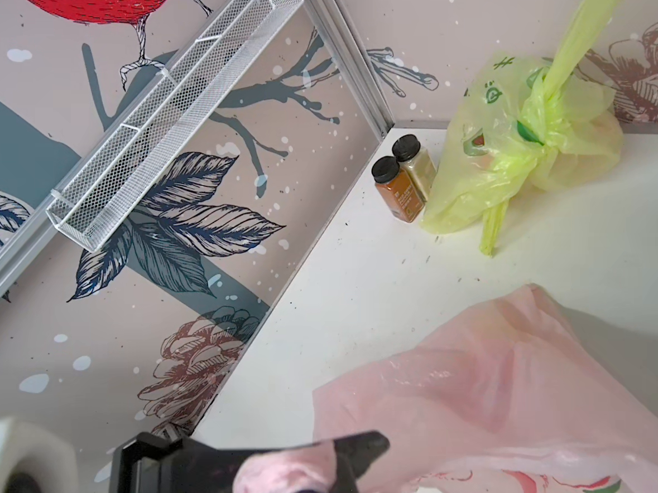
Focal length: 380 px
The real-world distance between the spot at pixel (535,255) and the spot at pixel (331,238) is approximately 13.8 inches.
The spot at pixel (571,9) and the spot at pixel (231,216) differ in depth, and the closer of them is the spot at pixel (571,9).
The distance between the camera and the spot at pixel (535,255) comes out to 19.6 inches.
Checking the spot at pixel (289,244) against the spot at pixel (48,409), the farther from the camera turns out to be the spot at pixel (289,244).
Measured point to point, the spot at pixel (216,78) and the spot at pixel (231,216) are 9.1 inches apart.
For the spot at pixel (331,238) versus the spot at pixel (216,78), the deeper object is the spot at pixel (331,238).
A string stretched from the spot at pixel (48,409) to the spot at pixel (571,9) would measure 35.7 inches.
